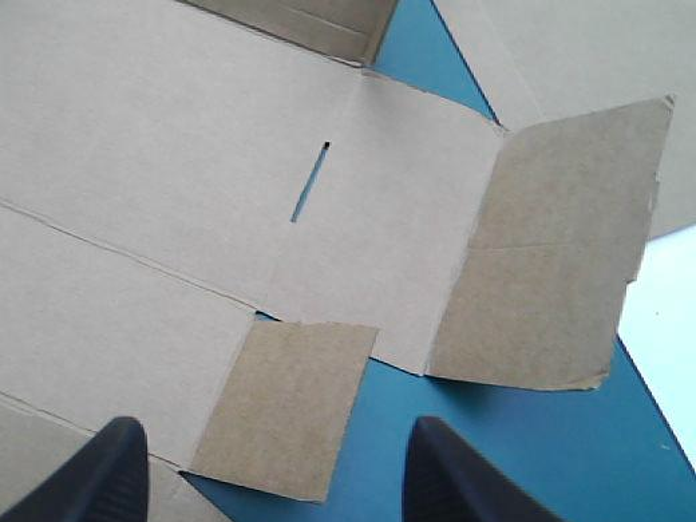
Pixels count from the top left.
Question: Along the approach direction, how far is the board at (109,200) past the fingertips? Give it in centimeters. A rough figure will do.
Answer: About 29 cm

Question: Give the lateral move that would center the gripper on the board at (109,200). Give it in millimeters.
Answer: Left by 97 mm

